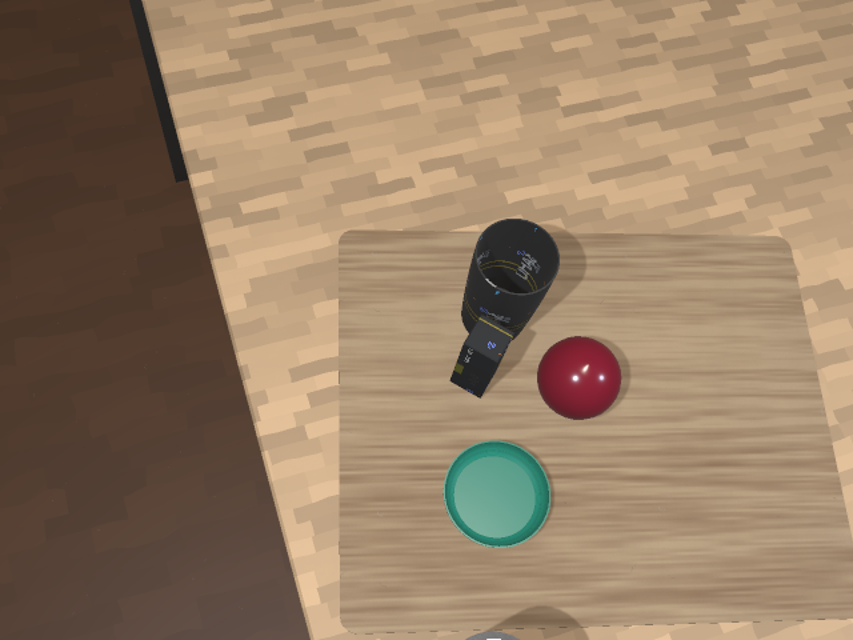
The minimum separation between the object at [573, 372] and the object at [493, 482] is 33 mm.
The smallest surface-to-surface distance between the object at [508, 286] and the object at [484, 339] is 10 mm.
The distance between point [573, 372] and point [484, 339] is 65 mm.
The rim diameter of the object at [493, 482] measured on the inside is 69 mm.
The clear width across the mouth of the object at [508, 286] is 52 mm.
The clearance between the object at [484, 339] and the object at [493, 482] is 34 mm.
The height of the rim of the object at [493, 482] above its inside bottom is 10 mm.
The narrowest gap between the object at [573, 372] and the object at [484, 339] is 25 mm.
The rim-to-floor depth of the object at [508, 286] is 93 mm.
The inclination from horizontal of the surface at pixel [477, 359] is 89°.
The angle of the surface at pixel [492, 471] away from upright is 90°.
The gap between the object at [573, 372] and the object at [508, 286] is 23 mm.
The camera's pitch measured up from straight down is 24°.
